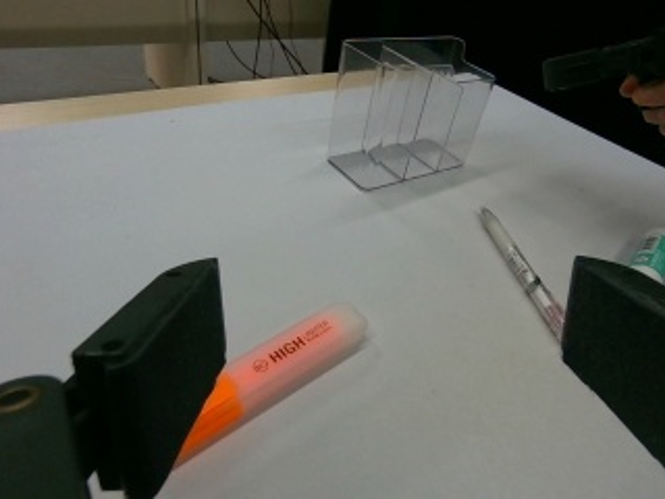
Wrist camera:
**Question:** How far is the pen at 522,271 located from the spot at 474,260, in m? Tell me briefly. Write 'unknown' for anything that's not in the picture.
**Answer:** Just about 0.034 m.

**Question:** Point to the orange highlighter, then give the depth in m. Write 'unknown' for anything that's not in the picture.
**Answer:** 283,364, 0.219 m

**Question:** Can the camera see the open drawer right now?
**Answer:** No

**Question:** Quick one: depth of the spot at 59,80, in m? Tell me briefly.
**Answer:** Around 2.027 m.

